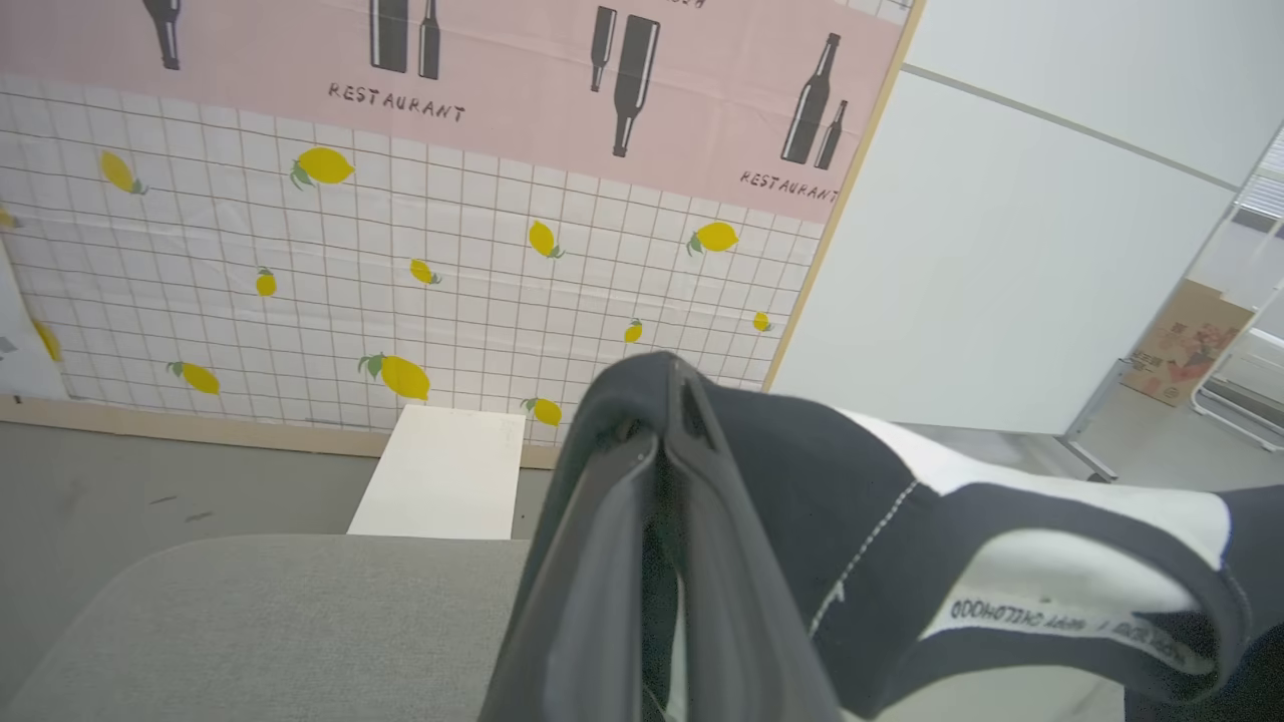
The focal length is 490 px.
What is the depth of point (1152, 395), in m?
2.353
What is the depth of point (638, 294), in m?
0.834
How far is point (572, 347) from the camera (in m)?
0.867
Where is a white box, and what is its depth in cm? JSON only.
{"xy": [441, 471], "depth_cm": 77.4}
